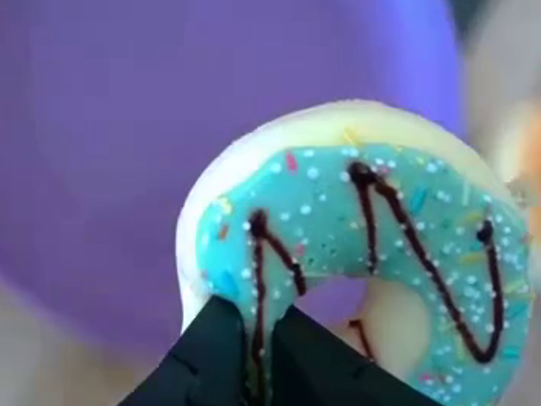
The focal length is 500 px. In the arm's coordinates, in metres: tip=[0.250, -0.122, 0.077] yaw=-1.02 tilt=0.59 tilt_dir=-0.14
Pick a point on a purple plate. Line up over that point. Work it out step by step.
Purple plate: at (90, 62)
Going straight down, the gripper lands at: (170, 304)
Offset right in the picture ≈ -0.025 m
Offset up in the picture ≈ 0.085 m
Picture right, in the arm's axes = (cos(yaw), sin(yaw)) = (cos(-1.02), sin(-1.02)) = (0.523, -0.852)
Picture up, in the arm's axes = (-sin(yaw), cos(yaw)) = (0.852, 0.523)
Move = offset right * picture right + offset up * picture up = -0.025 * (0.523, -0.852) + 0.085 * (0.852, 0.523) = (0.059, 0.066) m
New position = tip + move = (0.250, -0.122) + (0.059, 0.066) = (0.309, -0.056) m
Length of the move = sqrt(0.059^2 + 0.066^2) = 0.089 m
Already lined up (within 0.02 m)? 0.089 >= 0.02, so no
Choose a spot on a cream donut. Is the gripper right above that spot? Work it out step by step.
Cream donut: at (350, 193)
Going straight down, the gripper lands at: (170, 304)
Offset right in the picture ≈ 0.009 m
Offset up in the picture ≈ 0.024 m
Picture right, in the arm's axes = (cos(yaw), sin(yaw)) = (cos(-1.02), sin(-1.02)) = (0.523, -0.852)
Picture up, in the arm's axes = (-sin(yaw), cos(yaw)) = (0.852, 0.523)
Move = offset right * picture right + offset up * picture up = 0.009 * (0.523, -0.852) + 0.024 * (0.852, 0.523) = (0.025, 0.005) m
New position = tip + move = (0.250, -0.122) + (0.025, 0.005) = (0.275, -0.117) m
Length of the move = sqrt(0.025^2 + 0.005^2) = 0.025 m
Lined up (within 0.02 m)? 0.025 >= 0.02, so no
